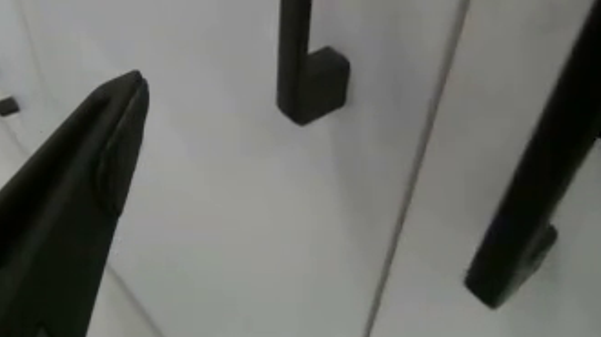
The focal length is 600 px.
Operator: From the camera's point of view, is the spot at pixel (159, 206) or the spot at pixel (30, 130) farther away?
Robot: the spot at pixel (30, 130)
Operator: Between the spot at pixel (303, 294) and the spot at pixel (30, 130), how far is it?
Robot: roughly 54.0 cm
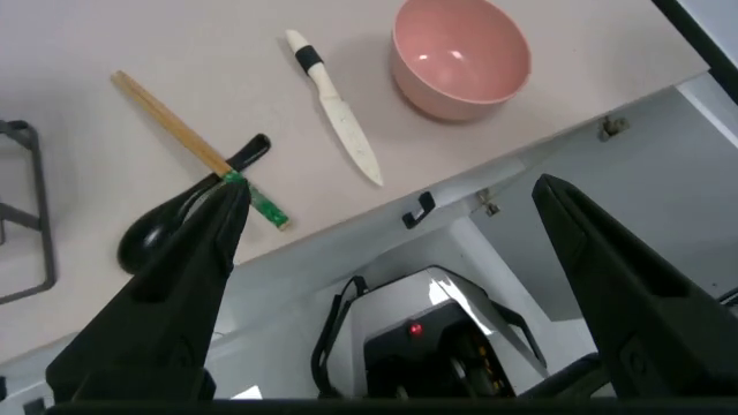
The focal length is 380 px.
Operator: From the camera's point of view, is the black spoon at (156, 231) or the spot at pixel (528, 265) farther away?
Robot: the spot at pixel (528, 265)
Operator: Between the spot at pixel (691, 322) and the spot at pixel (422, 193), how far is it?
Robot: roughly 33.3 cm
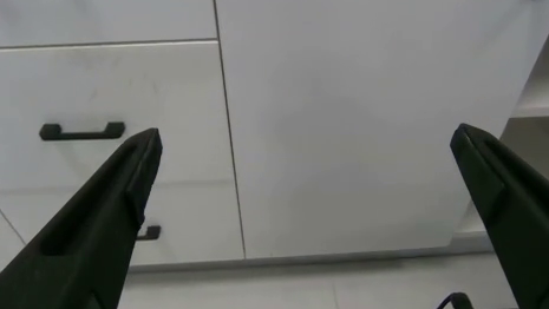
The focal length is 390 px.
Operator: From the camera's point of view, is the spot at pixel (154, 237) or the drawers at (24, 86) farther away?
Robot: the spot at pixel (154, 237)
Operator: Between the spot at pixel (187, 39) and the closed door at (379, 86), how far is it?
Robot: roughly 24.0 cm
